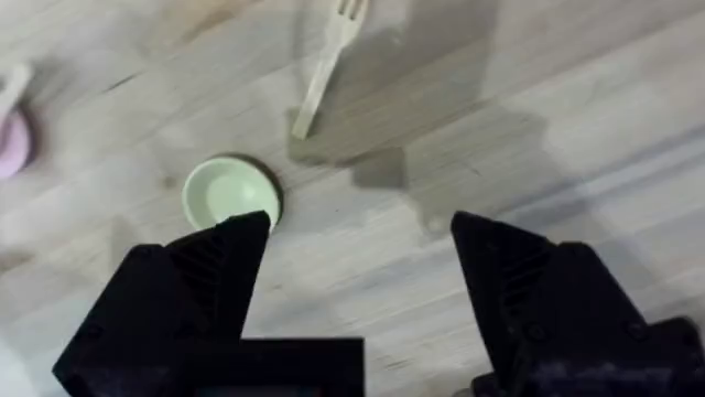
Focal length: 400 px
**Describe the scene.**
Two black gripper fingers reach in from the bottom over a pale, wood-grained surface. A small pale green round dish sits near the left finger, and a light-colored fork lies at the top. Part of a pink object with something whitish on it shows at the left edge.

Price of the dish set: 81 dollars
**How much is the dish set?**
81 dollars

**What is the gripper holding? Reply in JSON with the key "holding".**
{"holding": null}

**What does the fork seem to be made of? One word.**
Wood

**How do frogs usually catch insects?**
Frogs usually catch insects by flicking out their sticky tongues.

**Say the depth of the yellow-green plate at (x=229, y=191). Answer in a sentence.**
The camera sees the yellow-green plate at (x=229, y=191) at a depth of 33.4 cm.

